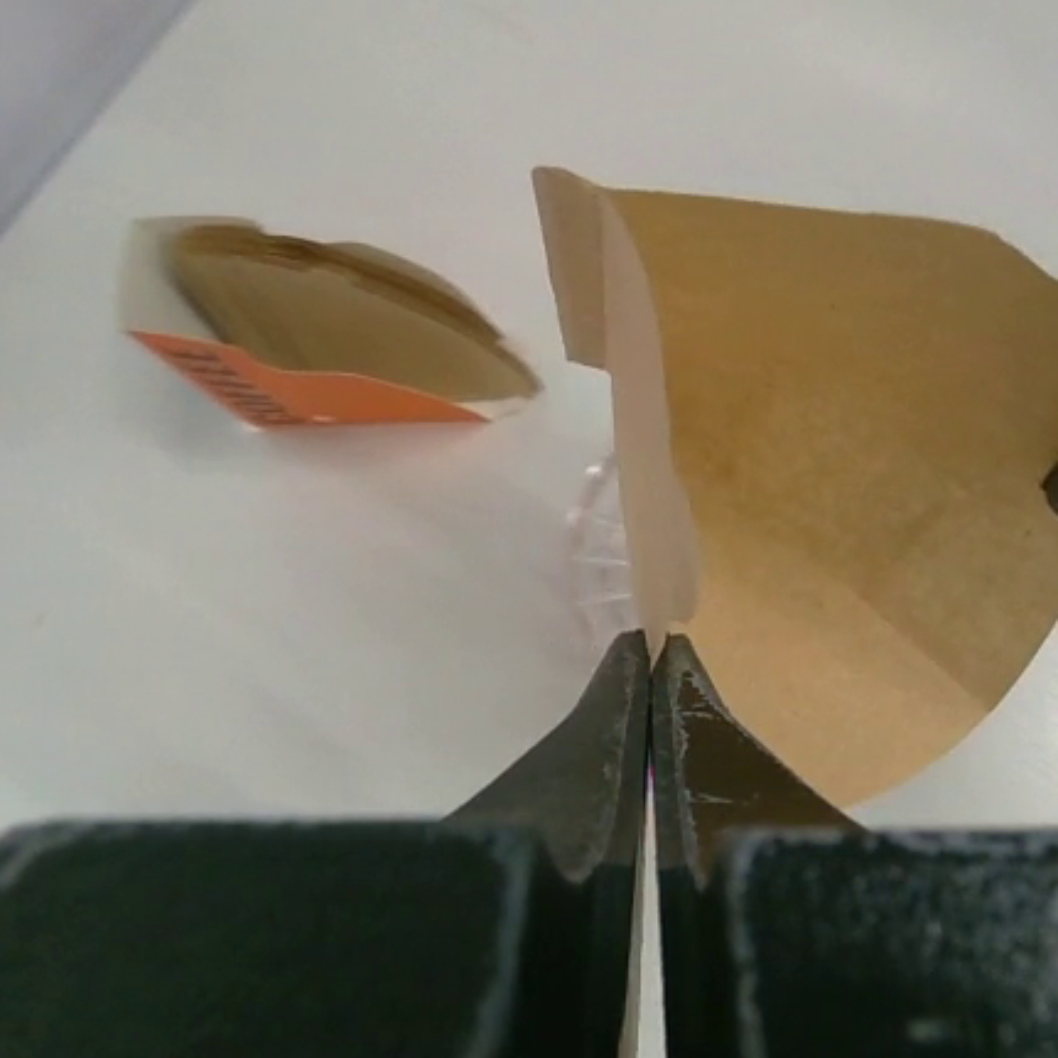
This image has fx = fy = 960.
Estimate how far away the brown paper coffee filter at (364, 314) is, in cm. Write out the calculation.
True size ≈ 14.8 cm
Opposite edges: (174, 278), (500, 340)
Size in the image = √((500 - 174)² + (340 - 278)²) = 332 px
Distance = focal length × true size / size in the image = 960 × 14.8 / 332 = 42.8 cm
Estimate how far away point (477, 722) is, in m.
0.47
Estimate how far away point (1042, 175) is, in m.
0.51
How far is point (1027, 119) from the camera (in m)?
0.52
